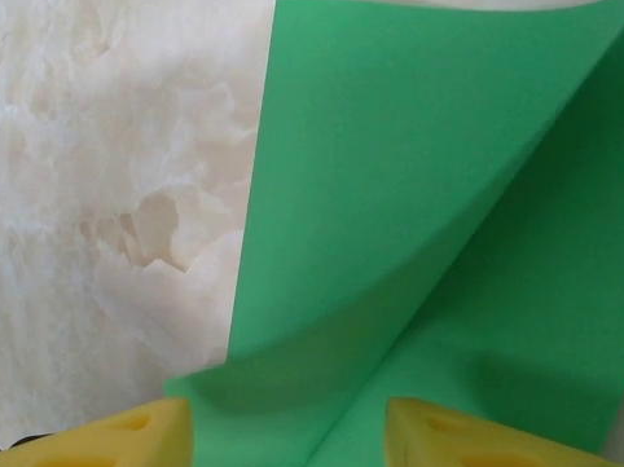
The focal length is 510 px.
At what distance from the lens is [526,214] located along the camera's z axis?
0.10 metres

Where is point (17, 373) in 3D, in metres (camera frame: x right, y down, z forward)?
(-0.170, 0.081, 0.284)

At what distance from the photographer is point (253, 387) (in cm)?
13.3

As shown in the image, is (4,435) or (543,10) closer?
(543,10)

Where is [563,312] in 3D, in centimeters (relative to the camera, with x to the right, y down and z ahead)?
(4.5, 1.4, 9.3)

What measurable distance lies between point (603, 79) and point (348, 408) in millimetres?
89

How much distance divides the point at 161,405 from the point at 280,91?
8.5cm

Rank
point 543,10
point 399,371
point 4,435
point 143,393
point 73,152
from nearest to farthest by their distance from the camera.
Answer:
point 543,10, point 399,371, point 143,393, point 73,152, point 4,435

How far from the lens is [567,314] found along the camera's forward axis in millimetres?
93

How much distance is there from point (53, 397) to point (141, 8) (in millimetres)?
192

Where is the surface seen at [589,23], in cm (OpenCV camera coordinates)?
(4.7, -3.6, 8.7)

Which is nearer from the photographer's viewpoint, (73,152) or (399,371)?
(399,371)

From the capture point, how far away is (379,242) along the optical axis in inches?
4.61

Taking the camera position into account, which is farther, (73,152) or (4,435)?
(4,435)

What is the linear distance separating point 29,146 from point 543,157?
0.25 meters

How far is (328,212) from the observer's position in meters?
0.13

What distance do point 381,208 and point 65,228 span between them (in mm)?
171

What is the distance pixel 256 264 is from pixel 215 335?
0.03 meters

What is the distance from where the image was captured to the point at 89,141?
8.15 inches

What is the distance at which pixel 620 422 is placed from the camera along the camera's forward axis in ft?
0.29

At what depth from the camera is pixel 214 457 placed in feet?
0.45

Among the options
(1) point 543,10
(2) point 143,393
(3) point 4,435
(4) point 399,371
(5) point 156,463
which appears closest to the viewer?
(5) point 156,463

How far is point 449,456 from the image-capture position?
7.0 centimetres
